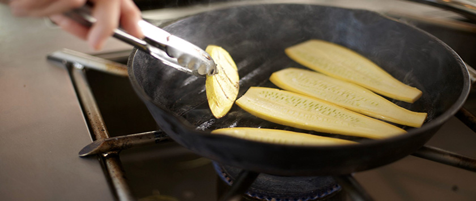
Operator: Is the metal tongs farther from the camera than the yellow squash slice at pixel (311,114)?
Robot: No
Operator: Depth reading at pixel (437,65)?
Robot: 46.2cm
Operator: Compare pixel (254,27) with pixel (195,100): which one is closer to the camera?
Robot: Pixel (195,100)
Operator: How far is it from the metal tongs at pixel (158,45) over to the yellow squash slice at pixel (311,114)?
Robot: 16.7cm
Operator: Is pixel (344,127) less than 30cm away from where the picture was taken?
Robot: No
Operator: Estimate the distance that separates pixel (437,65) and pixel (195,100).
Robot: 24.6cm
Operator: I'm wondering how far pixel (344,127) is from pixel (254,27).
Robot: 20.4cm
